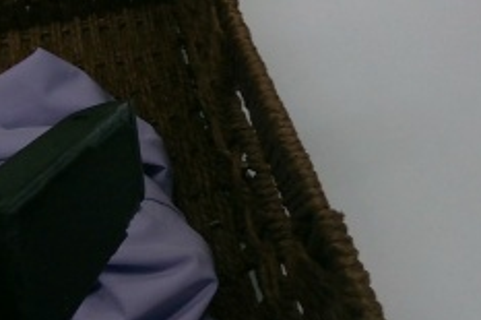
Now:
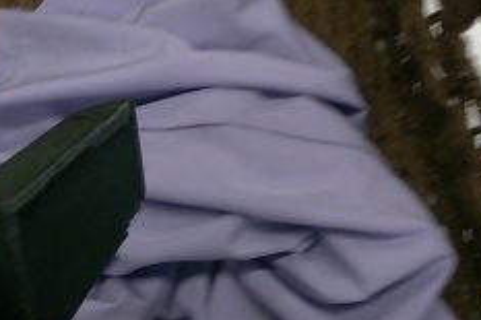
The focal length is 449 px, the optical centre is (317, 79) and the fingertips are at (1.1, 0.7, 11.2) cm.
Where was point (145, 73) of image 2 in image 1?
out of view
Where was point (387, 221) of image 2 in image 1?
[154, 254]
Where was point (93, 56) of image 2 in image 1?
out of view
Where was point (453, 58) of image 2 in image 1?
[228, 114]
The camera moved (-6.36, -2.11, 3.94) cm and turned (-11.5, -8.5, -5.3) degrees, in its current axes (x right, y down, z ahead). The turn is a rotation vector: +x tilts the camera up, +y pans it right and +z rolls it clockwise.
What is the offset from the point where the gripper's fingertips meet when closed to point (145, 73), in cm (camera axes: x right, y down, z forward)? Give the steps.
Same point in image 1: out of view, so can't triangulate
Estimated depth ≈ 18.0 cm
Right of the camera = (x - centre x) · depth / focal length = (145 - 317) · 18.0 / 449 = -6.9 cm
Down from the camera = (y - centre y) · depth / focal length = (73 - 79) · 18.0 / 449 = -0.2 cm
Offset = (right, down, depth) - fingertips = (-6.9, -0.2, 18.0) - (1.1, 0.7, 11.2) = (-8.0, -0.9, 6.8) cm
Between the fingers? no
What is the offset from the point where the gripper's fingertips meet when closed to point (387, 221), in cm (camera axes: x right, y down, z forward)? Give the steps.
Same point in image 1: (154, 254)
Lens distortion: small
With the camera's turn undone = (154, 254) rotated by (11.5, 8.5, 5.3) degrees = (222, 140)
Disparity in x = 222 - 387 = -165 px
Pixels from centre = 222 - 317 = -95 px
Depth = (focal length · move right - pixels from centre · move ahead) / disparity = (449 · (-6.36) - (-95) · 3.94) / (-165) = (-2855.64 - (-374.3)) / (-165) = -2481.34 / (-165) = 15.0 cm
Right of the camera = (x - centre x) · depth / focal length = (387 - 317) · 15.0 / 449 = 2.3 cm
Down from the camera = (y - centre y) · depth / focal length = (221 - 79) · 15.0 / 449 = 4.7 cm
Offset = (right, down, depth) - fingertips = (2.3, 4.7, 15.0) - (1.1, 0.7, 11.2) = (1.2, 4.0, 3.8) cm
Between the fingers? no
